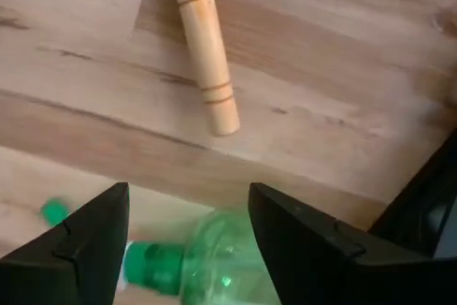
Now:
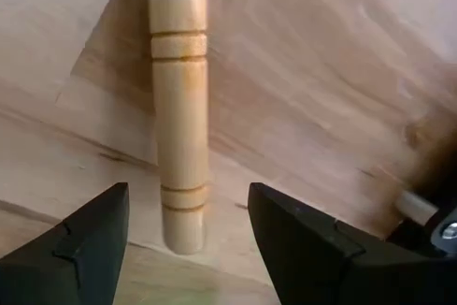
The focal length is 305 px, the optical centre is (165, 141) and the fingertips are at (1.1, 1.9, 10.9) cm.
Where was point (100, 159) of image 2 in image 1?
[162, 82]
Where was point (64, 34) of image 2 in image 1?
[125, 3]
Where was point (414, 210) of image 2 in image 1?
out of view
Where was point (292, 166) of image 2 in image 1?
[317, 70]
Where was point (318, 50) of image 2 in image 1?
out of view
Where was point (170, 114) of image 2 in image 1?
[194, 36]
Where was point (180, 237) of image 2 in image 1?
[217, 123]
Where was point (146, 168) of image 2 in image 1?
[194, 85]
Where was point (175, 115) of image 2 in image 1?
[197, 36]
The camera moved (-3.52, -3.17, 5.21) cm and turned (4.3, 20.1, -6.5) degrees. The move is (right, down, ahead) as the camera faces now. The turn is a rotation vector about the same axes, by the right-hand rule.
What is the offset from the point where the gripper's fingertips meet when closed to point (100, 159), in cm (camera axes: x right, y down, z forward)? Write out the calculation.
Match in image 1: (162, 82)
Lens distortion: small
Corrected for the turn = (162, 82) rotated by (-4.3, -20.1, 6.5) degrees = (57, 96)
Shift in y = 96 − 159 = -63 px
Pixels from centre = 96 − 141 = -45 px
Depth = (focal length × move down − pixels from centre × move ahead) / shift = (305 × (-3.17) − (-45) × 5.21) / (-63) = (-966.85 − (-234.45)) / (-63) = -732.4 / (-63) = 11.6 cm
Right of the camera = (x − centre x) × depth / focal length = (100 − 165) × 11.6 / 305 = -2.5 cm
Down from the camera = (y − centre y) × depth / focal length = (159 − 141) × 11.6 / 305 = 0.7 cm
From the fingertips = (right, down, depth) − fingertips = (-2.5, 0.7, 11.6) − (1.1, 1.9, 10.9) = (-3.6, -1.2, 0.7) cm
Would closing now pinch that exact spot? maybe
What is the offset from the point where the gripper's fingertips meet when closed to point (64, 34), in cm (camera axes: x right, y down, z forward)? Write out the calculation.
Match in image 1: (125, 3)
Lens distortion: small
Corrected for the turn = (125, 3) rotated by (-4.3, -20.1, 6.5) degrees = (26, 7)
Shift in x = 26 − 64 = -38 px
Pixels from centre = 26 − 165 = -139 px
Depth = (focal length × move right − pixels from centre × move ahead) / shift = (305 × (-3.52) − (-139) × 5.21) / (-38) = (-1073.6 − (-724.19)) / (-38) = -349.41 / (-38) = 9.2 cm
Right of the camera = (x − centre x) × depth / focal length = (64 − 165) × 9.2 / 305 = -3.0 cm
Down from the camera = (y − centre y) × depth / focal length = (34 − 141) × 9.2 / 305 = -3.2 cm
From the fingertips = (right, down, depth) − fingertips = (-3.0, -3.2, 9.2) − (1.1, 1.9, 10.9) = (-4.1, -5.1, -1.7) cm
Would closing now pinch that exact spot? no
